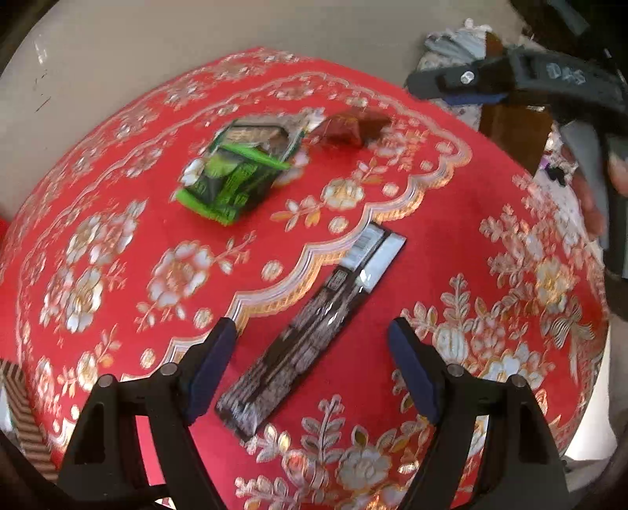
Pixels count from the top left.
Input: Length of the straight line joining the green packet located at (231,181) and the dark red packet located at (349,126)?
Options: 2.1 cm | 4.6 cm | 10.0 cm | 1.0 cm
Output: 10.0 cm
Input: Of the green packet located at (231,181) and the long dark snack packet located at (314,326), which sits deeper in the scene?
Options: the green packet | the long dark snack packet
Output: the green packet
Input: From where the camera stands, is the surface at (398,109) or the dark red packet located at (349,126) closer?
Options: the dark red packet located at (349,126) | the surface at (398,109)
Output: the dark red packet located at (349,126)
